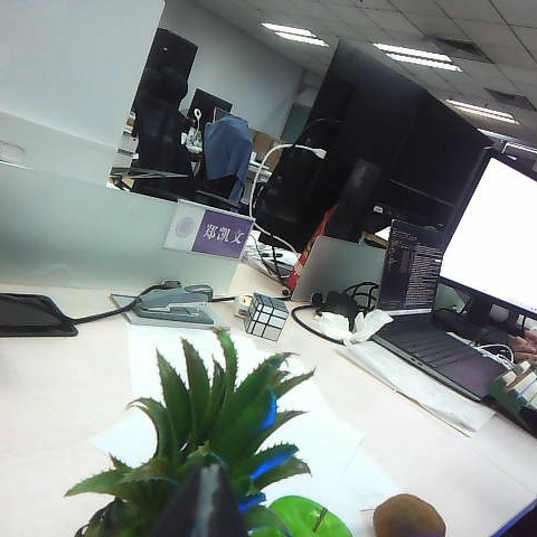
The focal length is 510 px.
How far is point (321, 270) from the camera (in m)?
1.175
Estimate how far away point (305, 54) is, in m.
6.172
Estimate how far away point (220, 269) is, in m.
0.956
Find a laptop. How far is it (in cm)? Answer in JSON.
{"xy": [427, 303], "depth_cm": 130.8}
